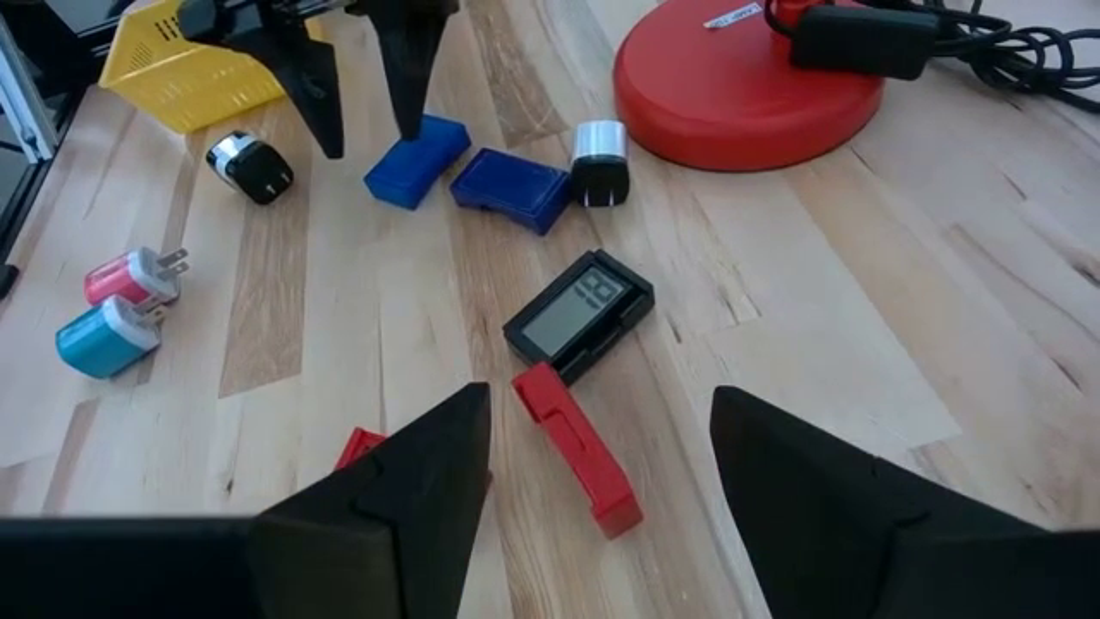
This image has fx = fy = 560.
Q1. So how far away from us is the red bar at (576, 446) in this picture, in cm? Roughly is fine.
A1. 19 centimetres

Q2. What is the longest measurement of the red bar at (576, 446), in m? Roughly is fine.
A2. 0.07 metres

